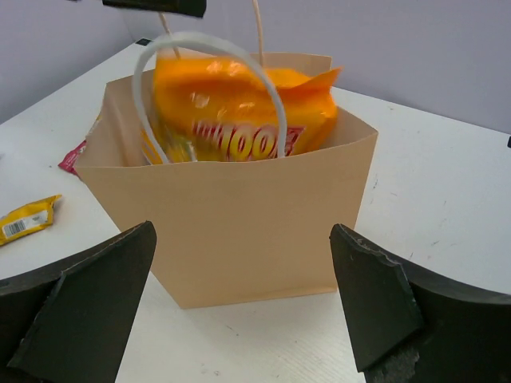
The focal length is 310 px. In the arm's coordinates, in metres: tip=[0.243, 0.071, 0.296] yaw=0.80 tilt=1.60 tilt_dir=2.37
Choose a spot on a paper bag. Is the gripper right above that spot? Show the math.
Paper bag: at (243, 227)
Where the gripper would land: (273, 369)
Error right in the image ~ -0.014 m
Error up in the image ~ 0.073 m
Image right, in the arm's axes = (cos(yaw), sin(yaw)) = (cos(0.80), sin(0.80)) = (0.697, 0.717)
Image up, in the arm's axes = (-sin(yaw), cos(yaw)) = (-0.717, 0.697)
Move = error right * image right + error up * image up = -0.014 * (0.697, 0.717) + 0.073 * (-0.717, 0.697) = (-0.062, 0.041) m
New position = tip + move = (0.243, 0.071) + (-0.062, 0.041) = (0.181, 0.112) m
Length of the move = sqrt((-0.062)**2 + 0.041**2) = 0.074 m
Lined up (within 0.02 m)? 0.074 >= 0.02, so no
